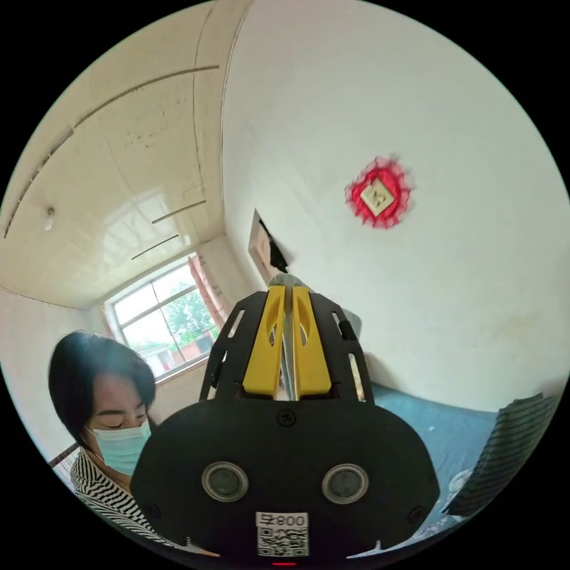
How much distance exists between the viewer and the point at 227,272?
3.148 m

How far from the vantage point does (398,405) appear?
62.9 centimetres

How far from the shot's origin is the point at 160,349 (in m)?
2.915

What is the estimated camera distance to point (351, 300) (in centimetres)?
86.8

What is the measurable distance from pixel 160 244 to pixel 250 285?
189.8 centimetres

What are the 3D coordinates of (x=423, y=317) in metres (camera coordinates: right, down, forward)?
(0.523, 0.107, 0.512)

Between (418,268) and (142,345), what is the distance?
15.180 feet

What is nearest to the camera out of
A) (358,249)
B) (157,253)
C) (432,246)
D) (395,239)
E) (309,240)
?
(432,246)

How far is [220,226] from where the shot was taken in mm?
2953

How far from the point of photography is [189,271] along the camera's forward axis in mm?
3258

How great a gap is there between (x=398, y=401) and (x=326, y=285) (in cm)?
80.2

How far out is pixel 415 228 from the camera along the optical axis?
41.2 cm

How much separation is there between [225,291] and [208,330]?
0.928m

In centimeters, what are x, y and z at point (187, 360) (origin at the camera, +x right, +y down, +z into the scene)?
(-214.2, 150.2, 301.0)

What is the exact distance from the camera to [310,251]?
0.998 meters

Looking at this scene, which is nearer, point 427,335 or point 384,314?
point 427,335

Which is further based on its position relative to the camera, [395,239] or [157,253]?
[157,253]

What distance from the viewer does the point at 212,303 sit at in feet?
9.864

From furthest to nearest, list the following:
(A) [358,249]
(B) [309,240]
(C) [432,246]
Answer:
(B) [309,240] > (A) [358,249] > (C) [432,246]

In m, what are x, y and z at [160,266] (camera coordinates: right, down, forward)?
(-2.776, -0.508, 2.993)

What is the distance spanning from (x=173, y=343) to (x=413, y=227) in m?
4.086

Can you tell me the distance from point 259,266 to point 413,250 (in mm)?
1986

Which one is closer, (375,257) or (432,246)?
(432,246)
